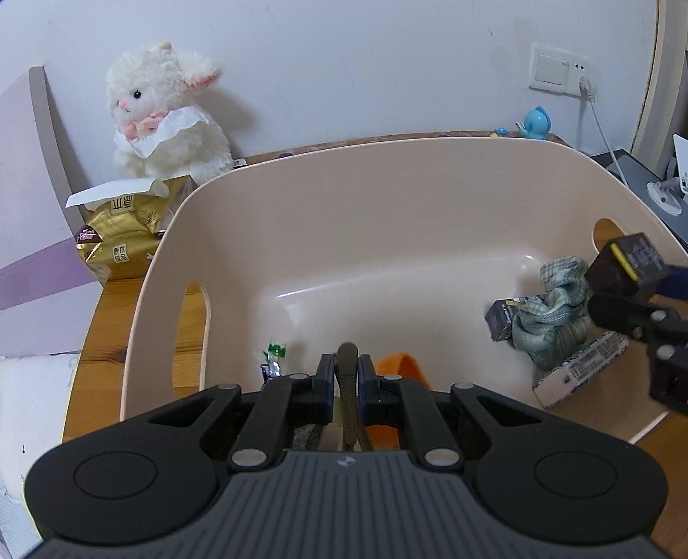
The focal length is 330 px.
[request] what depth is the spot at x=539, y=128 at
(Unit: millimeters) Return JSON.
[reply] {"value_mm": 416}
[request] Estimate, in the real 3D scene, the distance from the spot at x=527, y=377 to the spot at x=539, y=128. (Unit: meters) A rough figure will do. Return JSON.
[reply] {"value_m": 0.42}
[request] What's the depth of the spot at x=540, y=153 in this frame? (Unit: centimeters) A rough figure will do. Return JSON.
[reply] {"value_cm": 21}
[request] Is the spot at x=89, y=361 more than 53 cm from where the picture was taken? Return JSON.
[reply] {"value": false}
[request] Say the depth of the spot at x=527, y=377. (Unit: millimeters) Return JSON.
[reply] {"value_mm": 202}
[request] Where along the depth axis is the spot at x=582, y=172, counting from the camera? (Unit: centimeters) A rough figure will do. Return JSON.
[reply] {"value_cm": 19}
